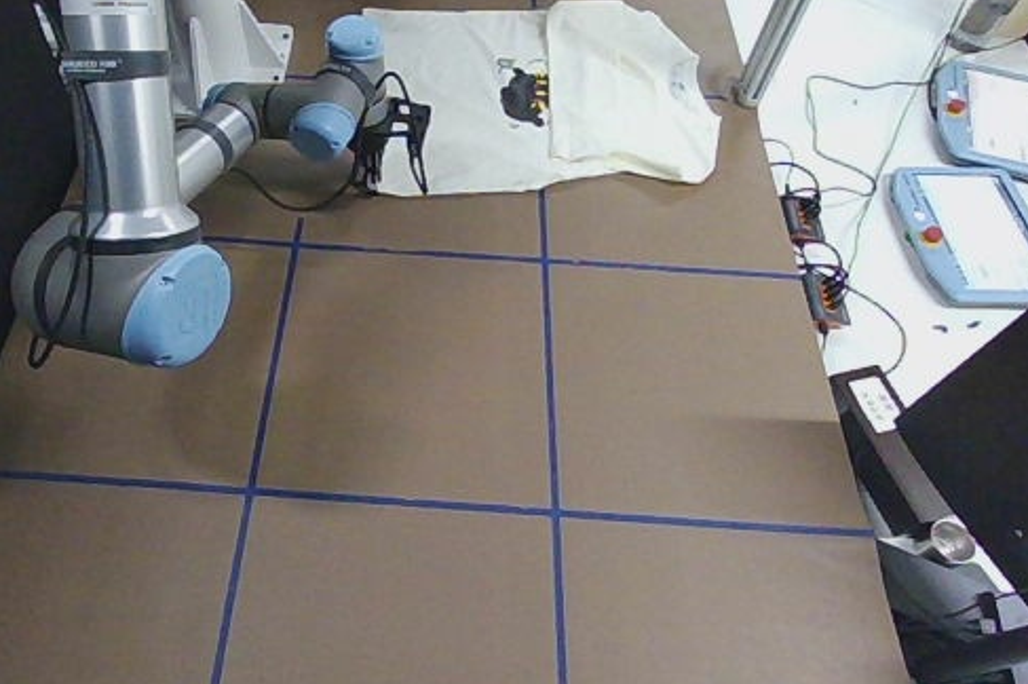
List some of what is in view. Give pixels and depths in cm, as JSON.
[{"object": "black monitor", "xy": [997, 435], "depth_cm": 86.9}, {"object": "far small orange electronics box", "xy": [801, 212], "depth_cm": 138.2}, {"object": "silver metal cup", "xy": [950, 535], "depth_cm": 106.9}]
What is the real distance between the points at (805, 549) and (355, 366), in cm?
62.9
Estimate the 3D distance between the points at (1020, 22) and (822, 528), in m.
1.383
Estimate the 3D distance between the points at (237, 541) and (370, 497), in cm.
17.6
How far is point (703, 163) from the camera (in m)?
1.350
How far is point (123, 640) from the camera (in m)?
0.916
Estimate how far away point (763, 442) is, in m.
1.061
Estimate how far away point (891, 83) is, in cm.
163.2
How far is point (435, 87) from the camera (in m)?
1.461
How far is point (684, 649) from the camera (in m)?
0.914
